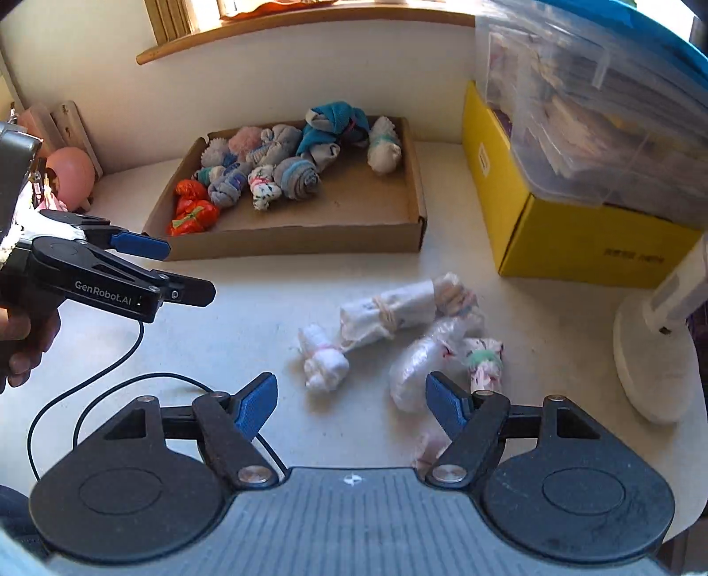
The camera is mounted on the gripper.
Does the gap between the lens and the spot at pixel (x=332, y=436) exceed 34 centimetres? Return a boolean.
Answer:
false
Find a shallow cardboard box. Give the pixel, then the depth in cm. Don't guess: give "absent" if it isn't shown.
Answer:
(x=367, y=239), 28.5 centimetres
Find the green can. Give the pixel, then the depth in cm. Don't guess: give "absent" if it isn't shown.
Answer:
absent
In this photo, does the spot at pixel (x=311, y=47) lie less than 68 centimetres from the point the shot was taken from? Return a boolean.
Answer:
true
